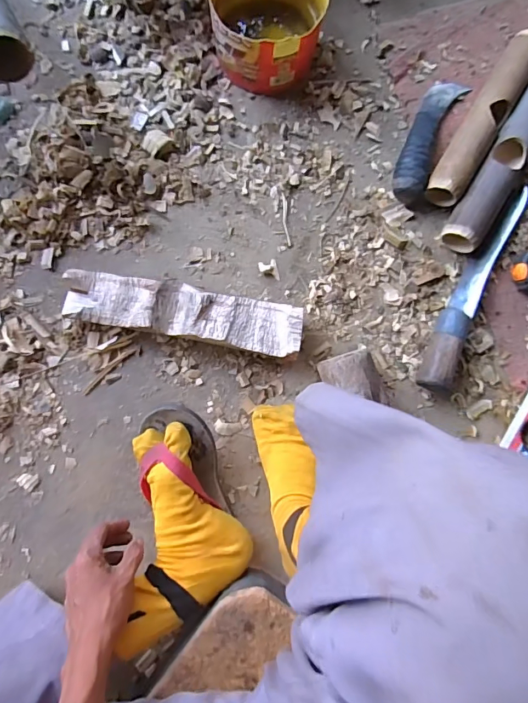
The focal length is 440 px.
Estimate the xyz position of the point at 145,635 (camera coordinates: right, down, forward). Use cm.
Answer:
(-12.4, 29.7, 46.2)

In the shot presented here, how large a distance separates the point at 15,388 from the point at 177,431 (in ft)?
0.78

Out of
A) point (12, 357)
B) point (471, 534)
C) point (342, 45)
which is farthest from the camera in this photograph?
point (342, 45)

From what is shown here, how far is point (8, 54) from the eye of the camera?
1.449 ft

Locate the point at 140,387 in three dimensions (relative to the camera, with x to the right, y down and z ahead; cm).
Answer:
(-16.8, 4.9, 58.6)

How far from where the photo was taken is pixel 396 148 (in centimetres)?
62.9

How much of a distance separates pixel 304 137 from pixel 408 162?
15.1 cm

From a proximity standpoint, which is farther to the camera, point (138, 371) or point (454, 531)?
point (138, 371)

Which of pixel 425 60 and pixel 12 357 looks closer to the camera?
pixel 12 357

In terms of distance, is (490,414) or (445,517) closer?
(445,517)

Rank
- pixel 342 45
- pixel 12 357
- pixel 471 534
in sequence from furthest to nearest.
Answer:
pixel 342 45 > pixel 12 357 > pixel 471 534

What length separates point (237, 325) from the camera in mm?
552

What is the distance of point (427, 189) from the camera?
0.60 metres

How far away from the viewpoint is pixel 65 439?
0.57m

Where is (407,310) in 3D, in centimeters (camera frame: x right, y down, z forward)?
(19.9, -5.7, 60.9)

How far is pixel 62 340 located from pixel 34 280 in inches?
3.69

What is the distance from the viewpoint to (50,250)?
581 millimetres

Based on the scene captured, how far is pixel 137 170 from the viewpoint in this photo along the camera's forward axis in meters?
0.59

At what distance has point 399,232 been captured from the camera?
0.62 metres

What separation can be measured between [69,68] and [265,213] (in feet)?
1.15

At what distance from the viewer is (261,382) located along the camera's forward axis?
0.60 m

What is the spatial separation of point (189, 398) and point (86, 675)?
30.4 cm

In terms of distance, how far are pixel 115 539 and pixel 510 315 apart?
1.929 ft
